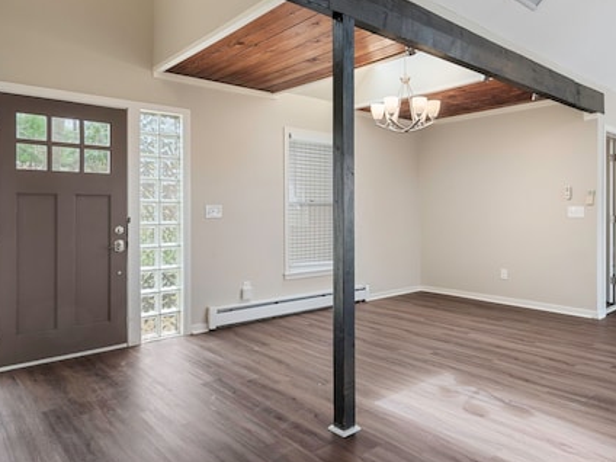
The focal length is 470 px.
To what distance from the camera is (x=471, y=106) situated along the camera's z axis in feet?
18.9

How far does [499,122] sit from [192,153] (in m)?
3.90

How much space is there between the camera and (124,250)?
172 inches

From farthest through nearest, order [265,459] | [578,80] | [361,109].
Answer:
[361,109] → [578,80] → [265,459]

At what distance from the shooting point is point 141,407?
9.88 ft

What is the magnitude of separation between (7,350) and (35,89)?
2075mm

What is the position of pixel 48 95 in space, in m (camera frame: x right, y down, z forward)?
(-2.09, -1.10, 3.94)

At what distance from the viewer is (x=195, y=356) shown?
402 centimetres

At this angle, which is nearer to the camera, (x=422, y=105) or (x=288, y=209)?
(x=422, y=105)

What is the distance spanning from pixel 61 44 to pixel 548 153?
5.18 metres

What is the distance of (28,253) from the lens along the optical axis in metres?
3.90

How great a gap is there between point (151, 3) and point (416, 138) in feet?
13.2

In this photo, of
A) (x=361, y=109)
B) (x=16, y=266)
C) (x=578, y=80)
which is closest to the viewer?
(x=16, y=266)

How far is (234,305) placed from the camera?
16.5 feet

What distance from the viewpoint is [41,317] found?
3.97m

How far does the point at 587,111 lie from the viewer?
4.84 meters

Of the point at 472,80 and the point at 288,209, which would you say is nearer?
the point at 472,80

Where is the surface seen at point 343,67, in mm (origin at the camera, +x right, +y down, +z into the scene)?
(203, -906, 2578)

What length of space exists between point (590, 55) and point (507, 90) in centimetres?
82

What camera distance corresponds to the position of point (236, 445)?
248 centimetres

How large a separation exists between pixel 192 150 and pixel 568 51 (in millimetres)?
3729

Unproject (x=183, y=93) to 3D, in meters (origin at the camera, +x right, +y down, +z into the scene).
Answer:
(-1.21, -1.35, 4.70)

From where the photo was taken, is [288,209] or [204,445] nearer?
[204,445]
